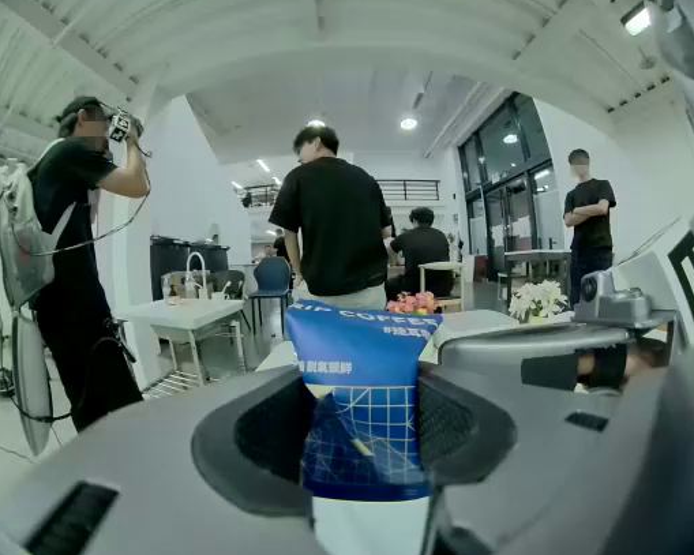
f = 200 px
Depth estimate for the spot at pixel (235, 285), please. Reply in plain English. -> I'd say 2.00 m.
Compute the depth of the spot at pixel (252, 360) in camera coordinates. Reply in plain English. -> 1.52 m, roughly.
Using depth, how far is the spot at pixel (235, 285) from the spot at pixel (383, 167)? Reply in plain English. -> roughly 6.56 m
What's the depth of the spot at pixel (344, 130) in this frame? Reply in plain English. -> The camera is 5.93 m from the spot at pixel (344, 130).
